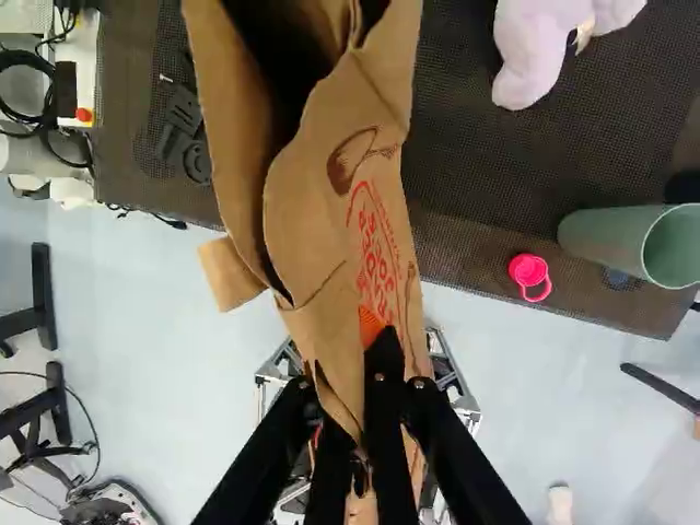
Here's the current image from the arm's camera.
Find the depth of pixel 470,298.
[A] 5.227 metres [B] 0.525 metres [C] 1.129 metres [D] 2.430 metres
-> C
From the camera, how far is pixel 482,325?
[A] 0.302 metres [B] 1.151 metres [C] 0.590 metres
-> B
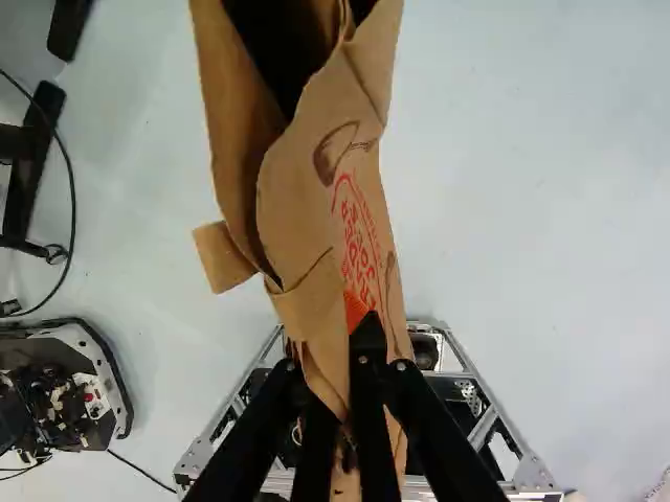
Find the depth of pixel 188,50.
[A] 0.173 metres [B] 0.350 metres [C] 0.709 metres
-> C
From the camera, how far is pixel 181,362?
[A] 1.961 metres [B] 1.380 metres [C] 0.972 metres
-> C
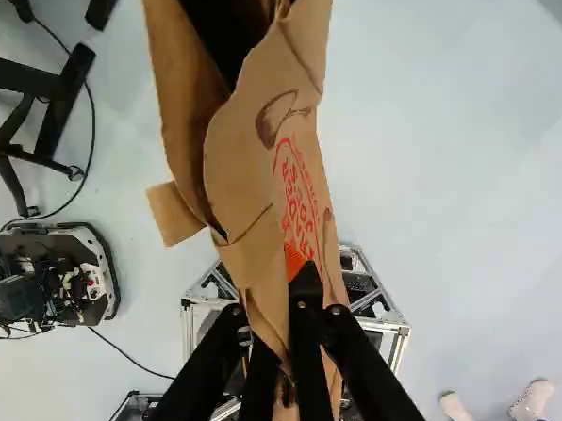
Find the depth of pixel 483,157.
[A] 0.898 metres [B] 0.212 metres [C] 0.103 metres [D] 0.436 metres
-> A
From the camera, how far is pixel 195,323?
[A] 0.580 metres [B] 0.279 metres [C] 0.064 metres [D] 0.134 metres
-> A
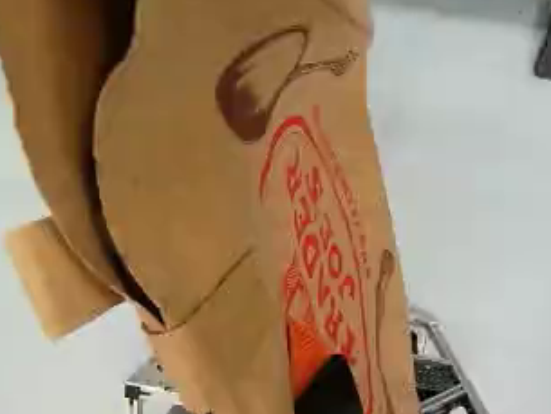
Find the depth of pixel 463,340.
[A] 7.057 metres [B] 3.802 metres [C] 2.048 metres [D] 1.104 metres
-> D
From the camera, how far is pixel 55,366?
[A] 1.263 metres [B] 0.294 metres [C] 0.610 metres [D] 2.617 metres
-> A
